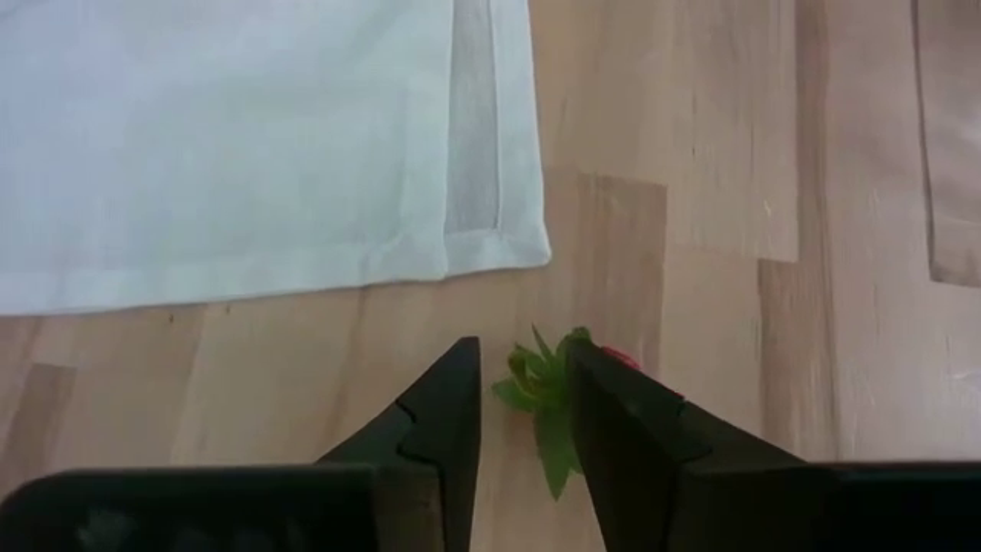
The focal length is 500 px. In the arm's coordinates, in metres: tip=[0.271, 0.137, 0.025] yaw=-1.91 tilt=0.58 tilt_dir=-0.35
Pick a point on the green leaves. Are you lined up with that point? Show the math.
Green leaves: pixel (528, 381)
Going straight down, the gripper lands at: (522, 367)
Error right in the image ~ 0.001 m
Error up in the image ~ -0.004 m
Image right, in the arm's axes = (cos(yaw), sin(yaw)) = (cos(-1.91), sin(-1.91)) = (-0.333, -0.943)
Image up, in the arm's axes = (-sin(yaw), cos(yaw)) = (0.943, -0.333)
Move = error right * image right + error up * image up = 0.001 * (-0.333, -0.943) + (-0.004) * (0.943, -0.333) = (-0.004, 0.000) m
Goal = tip + move = (0.271, 0.137) + (-0.004, 0.000) = (0.267, 0.137) m
Length of the move = sqrt((-0.004)**2 + 0.000**2) = 0.004 m
Lined up (within 0.02 m)? 0.004 < 0.02, so yes
